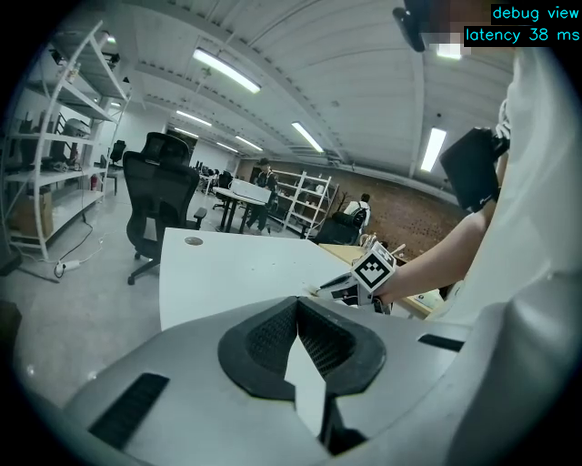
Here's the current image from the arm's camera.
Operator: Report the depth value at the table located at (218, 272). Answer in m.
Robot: 0.30 metres
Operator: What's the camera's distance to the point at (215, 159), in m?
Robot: 4.88 metres
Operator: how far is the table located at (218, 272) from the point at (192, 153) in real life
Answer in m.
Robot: 6.50 metres
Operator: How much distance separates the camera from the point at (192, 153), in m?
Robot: 4.37 metres
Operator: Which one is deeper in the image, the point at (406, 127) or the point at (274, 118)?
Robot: the point at (274, 118)
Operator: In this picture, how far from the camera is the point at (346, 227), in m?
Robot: 1.83 metres
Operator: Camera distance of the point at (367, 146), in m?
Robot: 2.80 metres
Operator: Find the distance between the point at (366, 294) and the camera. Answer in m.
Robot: 0.25 metres
